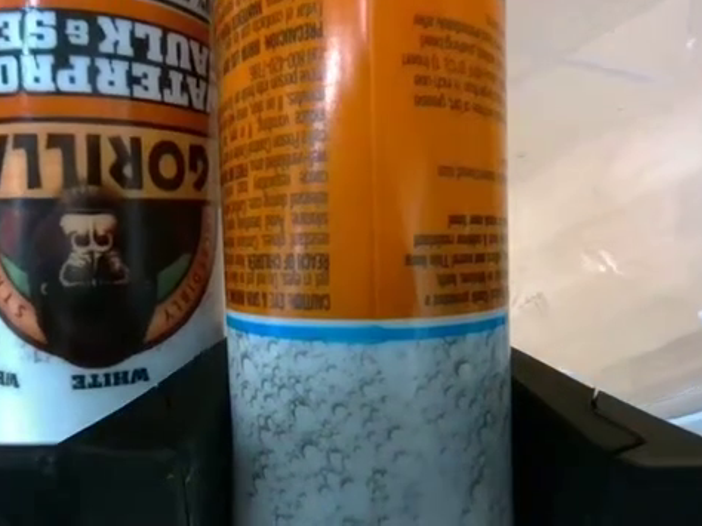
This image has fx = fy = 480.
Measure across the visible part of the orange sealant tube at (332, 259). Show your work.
Physical size: about 4.5 cm
Edges: (225, 261), (505, 256)
Apparent size = sqrt((505 - 225)^2 + (261 - 256)^2) = 280 px
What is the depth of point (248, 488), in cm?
7.3
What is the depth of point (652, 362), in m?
0.380
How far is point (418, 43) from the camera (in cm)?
6.7
